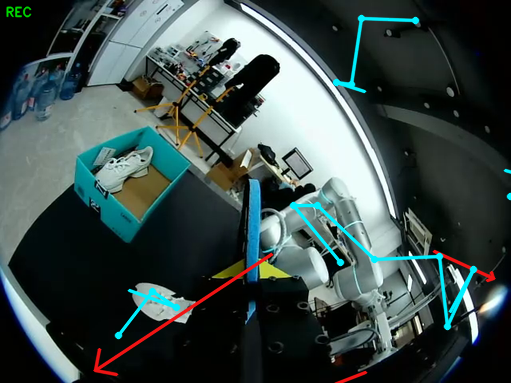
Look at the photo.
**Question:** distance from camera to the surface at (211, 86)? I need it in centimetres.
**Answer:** That's 223 cm.

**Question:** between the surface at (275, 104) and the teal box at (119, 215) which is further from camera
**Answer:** That would be the surface at (275, 104).

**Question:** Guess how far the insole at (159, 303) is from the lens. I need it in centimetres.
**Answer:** Roughly 33 cm.

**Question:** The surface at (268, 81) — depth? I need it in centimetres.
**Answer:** I'd say 173 cm.

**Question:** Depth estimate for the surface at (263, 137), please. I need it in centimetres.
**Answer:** Looks like 306 cm.

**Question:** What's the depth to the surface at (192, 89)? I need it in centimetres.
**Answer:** It's roughly 219 cm from the lens.

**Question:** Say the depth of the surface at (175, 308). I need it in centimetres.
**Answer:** Around 35 cm.

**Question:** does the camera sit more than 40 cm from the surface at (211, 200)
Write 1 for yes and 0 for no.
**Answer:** 1

